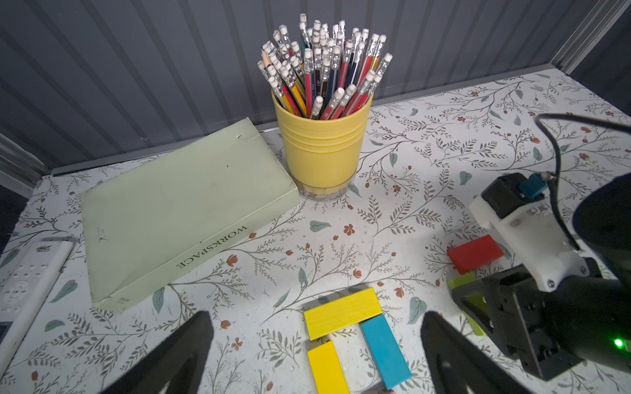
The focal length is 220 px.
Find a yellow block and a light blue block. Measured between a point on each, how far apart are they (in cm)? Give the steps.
Yellow block: at (351, 309), depth ≈ 26.2 cm
Light blue block: at (393, 368), depth ≈ 23.2 cm
Difference in the image plane ≈ 5.8 cm
Depth difference = 26.2 - 23.2 = 3.0 cm
Straight-line distance = sqrt(difference in the image plane^2 + depth difference^2) = sqrt(5.8^2 + 3.0^2) = 6.5 cm
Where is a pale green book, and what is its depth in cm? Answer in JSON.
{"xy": [167, 214], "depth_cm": 30.5}
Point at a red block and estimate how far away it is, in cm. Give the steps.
Pixel: (478, 252)
Edge pixels: (453, 263), (497, 244)
Size in the image = sqrt((497 - 453)^2 + (263 - 244)^2) = 48 px
Physical size ≈ 6.5 cm
Distance = focal length * physical size / size in the image = 220 * 6.5 / 48 = 29.8 cm
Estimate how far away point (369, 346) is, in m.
0.243
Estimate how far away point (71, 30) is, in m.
0.299
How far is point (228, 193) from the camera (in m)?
0.320
